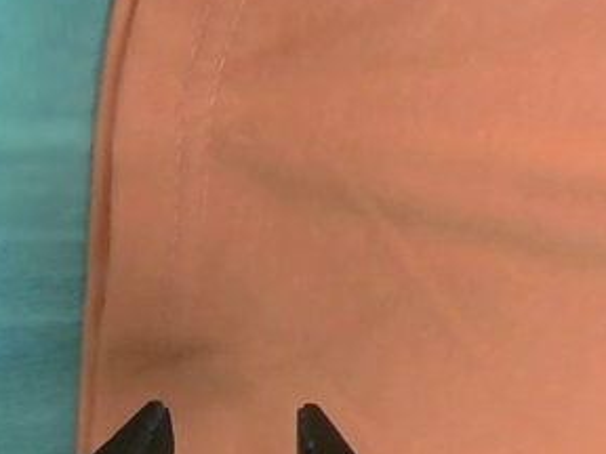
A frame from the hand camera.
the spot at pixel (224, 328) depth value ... 16.8 cm
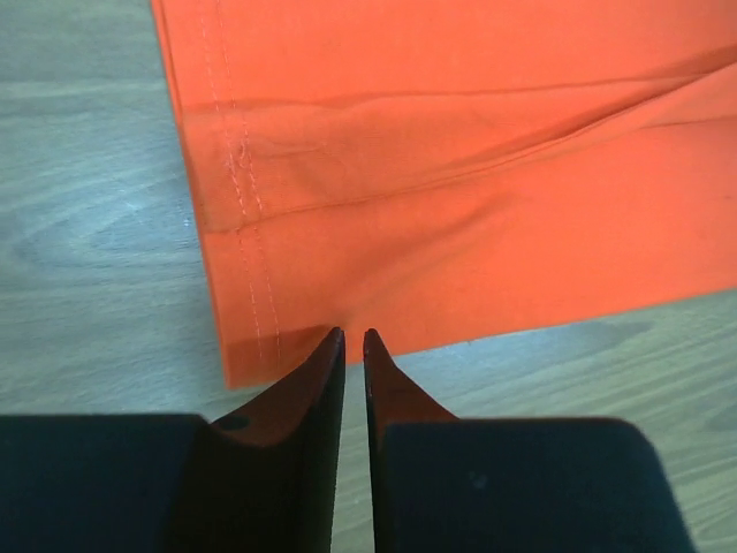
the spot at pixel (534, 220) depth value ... 18.5 cm
